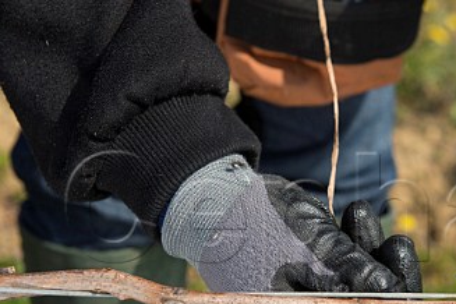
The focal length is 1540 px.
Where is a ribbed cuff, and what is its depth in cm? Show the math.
Location: (172, 152)
Edge pixels: (106, 190), (233, 113)
Size in pixels = sqrt((233 - 106)^2 + (190 - 113)^2) = 149 px
Physical size: about 9.3 cm
Depth = focal length * physical size / size in pixels = 1540 * 9.3 / 149 = 96.1 cm
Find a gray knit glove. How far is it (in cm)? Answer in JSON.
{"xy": [299, 258], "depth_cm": 93.6}
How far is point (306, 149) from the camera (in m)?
1.260
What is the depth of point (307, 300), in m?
0.904
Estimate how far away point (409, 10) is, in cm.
116.7
